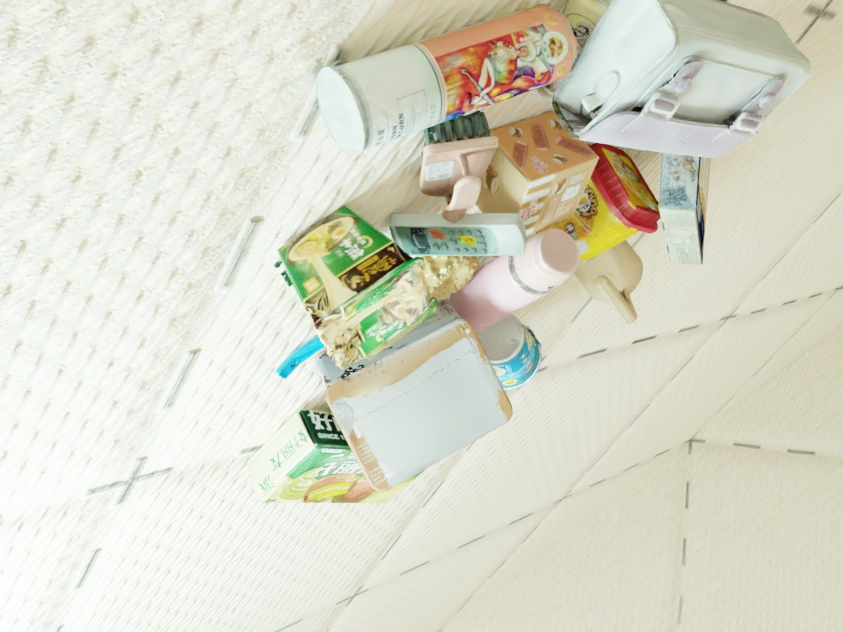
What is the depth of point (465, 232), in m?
0.92
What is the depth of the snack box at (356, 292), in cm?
86.2
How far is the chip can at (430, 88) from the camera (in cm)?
75.4
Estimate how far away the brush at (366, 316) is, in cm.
101.6
